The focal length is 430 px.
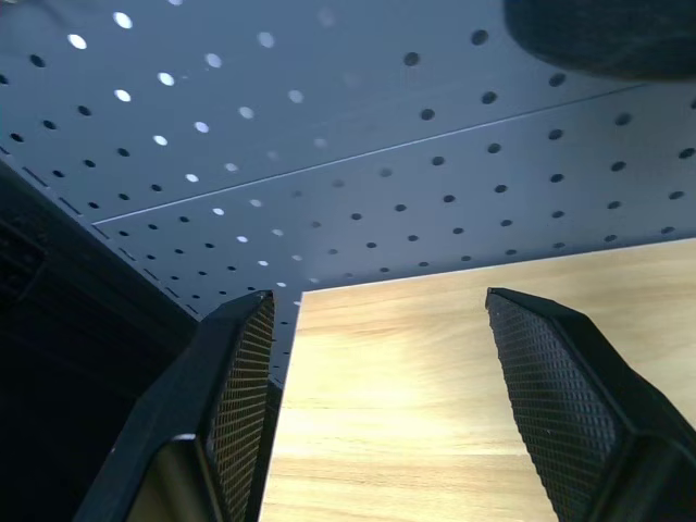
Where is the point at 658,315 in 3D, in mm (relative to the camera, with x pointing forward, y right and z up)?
(196, 142, -24)

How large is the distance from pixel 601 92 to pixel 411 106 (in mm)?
73

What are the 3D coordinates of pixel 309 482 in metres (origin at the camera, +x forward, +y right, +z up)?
(0.213, -0.020, -0.109)

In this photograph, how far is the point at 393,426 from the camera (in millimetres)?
213

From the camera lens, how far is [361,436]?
0.217 metres

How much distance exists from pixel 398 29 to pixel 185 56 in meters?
0.086

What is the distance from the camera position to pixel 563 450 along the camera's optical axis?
2.73 inches

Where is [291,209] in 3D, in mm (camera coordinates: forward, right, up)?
(240, -31, 31)

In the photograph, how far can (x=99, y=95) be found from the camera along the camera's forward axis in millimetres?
194

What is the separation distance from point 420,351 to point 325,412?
61mm

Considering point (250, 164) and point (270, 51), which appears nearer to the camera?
point (270, 51)

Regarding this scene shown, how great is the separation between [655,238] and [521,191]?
0.261ft

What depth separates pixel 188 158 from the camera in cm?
22.0

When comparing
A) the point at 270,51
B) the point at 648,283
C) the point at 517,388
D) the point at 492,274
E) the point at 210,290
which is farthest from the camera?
the point at 210,290

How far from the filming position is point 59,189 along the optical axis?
0.253 m

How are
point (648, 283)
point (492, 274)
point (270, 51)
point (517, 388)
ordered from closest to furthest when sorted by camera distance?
point (517, 388)
point (270, 51)
point (648, 283)
point (492, 274)

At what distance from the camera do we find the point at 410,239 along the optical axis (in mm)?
249

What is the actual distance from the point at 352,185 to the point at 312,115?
43 millimetres

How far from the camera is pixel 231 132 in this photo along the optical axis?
20.3cm

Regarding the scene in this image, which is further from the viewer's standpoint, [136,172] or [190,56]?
[136,172]

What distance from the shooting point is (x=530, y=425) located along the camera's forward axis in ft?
0.269

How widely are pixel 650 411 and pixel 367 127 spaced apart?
15.8cm

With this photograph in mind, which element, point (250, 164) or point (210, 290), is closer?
point (250, 164)
